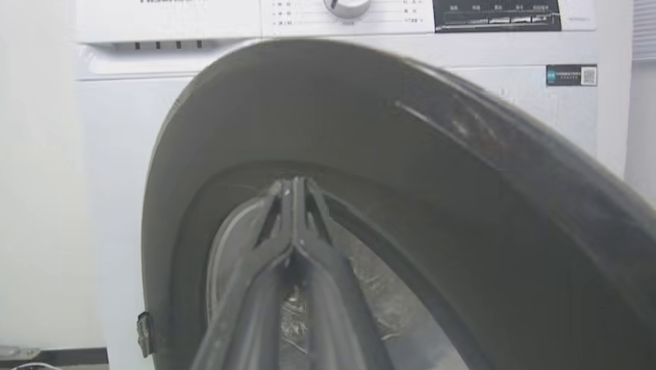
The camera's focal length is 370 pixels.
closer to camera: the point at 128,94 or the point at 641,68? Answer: The point at 128,94.
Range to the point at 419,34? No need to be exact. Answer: Around 43 centimetres.
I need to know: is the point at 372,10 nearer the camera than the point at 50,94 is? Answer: Yes.
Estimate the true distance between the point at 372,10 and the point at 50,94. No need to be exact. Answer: Around 88 centimetres.
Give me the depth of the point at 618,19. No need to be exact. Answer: Around 102 centimetres.
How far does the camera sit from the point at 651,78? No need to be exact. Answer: Around 146 centimetres.
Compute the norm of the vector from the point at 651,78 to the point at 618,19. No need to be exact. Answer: Around 64 centimetres.
